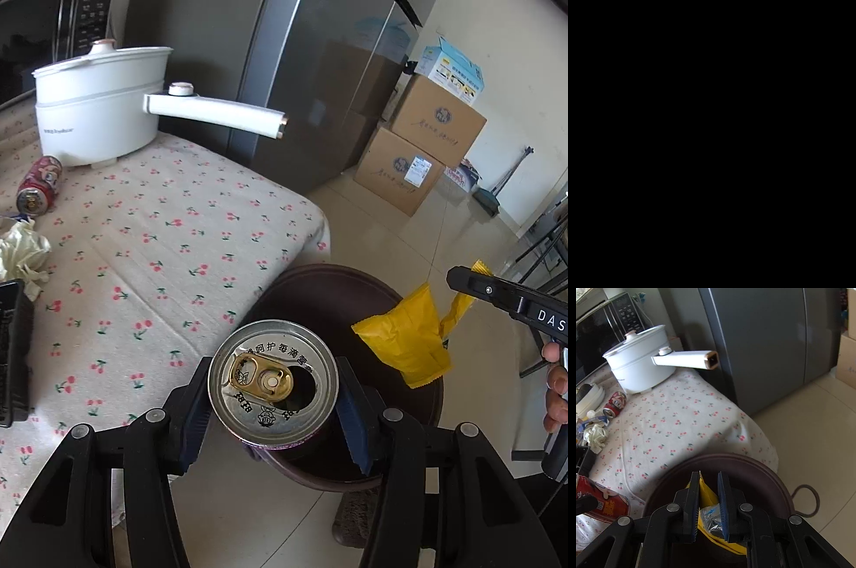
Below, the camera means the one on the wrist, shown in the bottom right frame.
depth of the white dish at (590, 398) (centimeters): 41.8
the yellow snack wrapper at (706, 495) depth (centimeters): 11.0
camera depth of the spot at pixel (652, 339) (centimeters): 35.1
